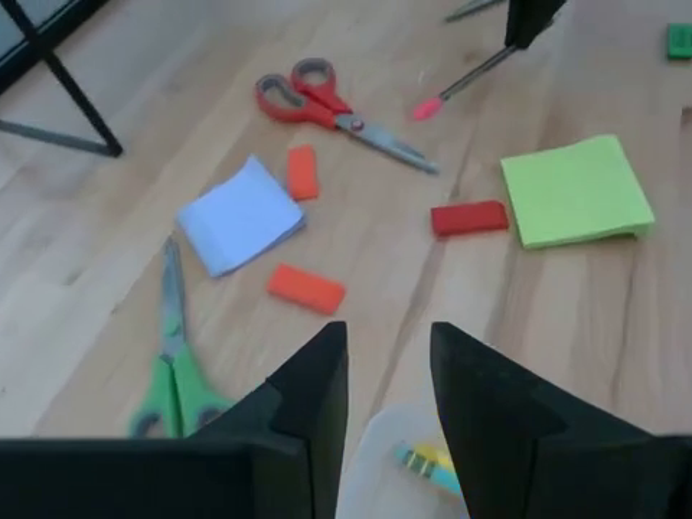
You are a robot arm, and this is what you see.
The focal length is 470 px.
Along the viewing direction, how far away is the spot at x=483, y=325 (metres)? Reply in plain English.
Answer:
Looking through the camera, the spot at x=483, y=325 is about 0.273 metres away.
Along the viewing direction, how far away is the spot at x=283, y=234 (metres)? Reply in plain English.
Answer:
Looking through the camera, the spot at x=283, y=234 is about 0.326 metres away.
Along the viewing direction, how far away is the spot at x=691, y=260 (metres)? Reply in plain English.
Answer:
Looking through the camera, the spot at x=691, y=260 is about 0.276 metres away.
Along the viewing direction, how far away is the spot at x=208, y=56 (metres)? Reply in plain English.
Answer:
Looking through the camera, the spot at x=208, y=56 is about 0.477 metres away.
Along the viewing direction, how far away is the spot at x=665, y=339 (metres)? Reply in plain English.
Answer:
Looking through the camera, the spot at x=665, y=339 is about 0.252 metres away.
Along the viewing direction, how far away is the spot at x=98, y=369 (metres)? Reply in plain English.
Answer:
Looking through the camera, the spot at x=98, y=369 is about 0.294 metres away.
